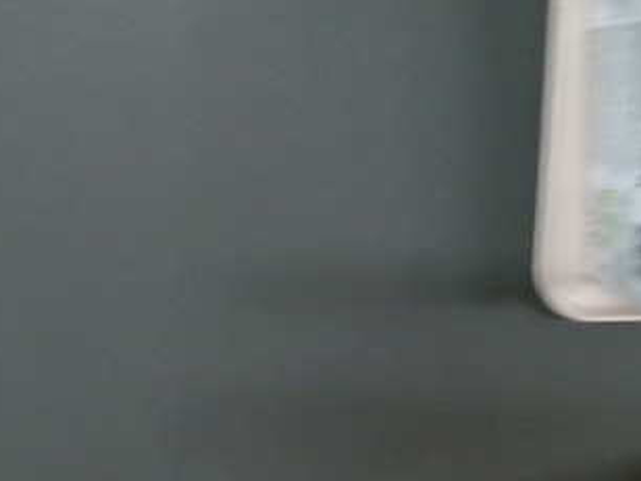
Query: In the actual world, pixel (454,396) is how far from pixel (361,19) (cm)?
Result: Roughly 23.5 centimetres.
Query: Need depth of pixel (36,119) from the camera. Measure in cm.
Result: Roughly 46.3 centimetres.
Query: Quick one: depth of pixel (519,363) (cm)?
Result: Roughly 51.4 centimetres.
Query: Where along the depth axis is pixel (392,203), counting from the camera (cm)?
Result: Roughly 48.9 centimetres.
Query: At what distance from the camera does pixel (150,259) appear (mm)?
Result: Roughly 484 millimetres.
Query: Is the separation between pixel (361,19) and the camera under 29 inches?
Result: Yep.
